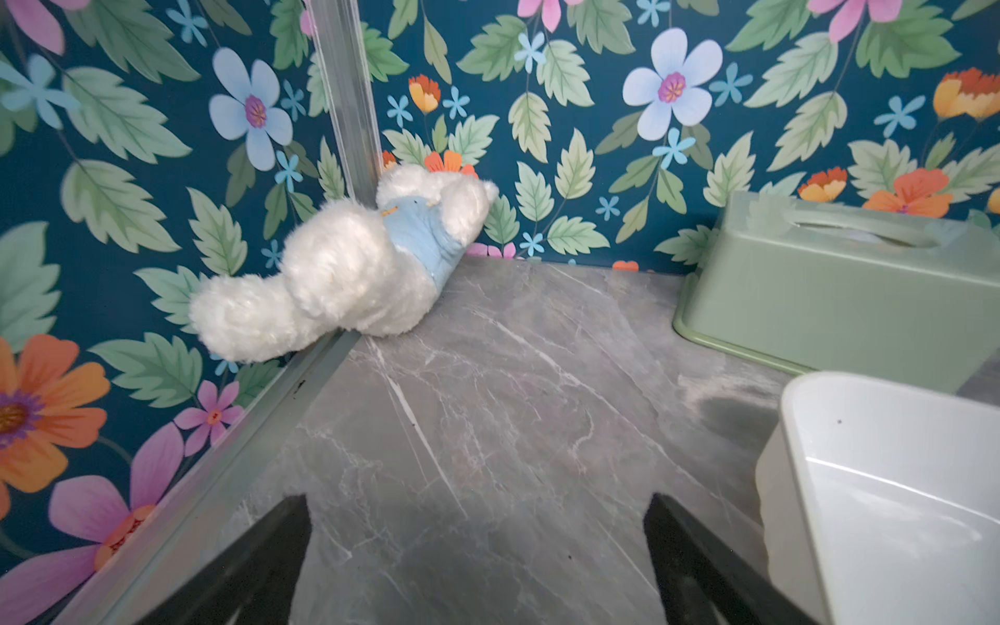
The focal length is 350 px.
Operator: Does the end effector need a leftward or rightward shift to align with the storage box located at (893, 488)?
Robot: right
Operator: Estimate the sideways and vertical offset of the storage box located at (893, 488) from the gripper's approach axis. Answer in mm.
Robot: right by 258mm / down by 101mm
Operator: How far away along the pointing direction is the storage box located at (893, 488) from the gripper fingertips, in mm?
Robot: approximately 87mm
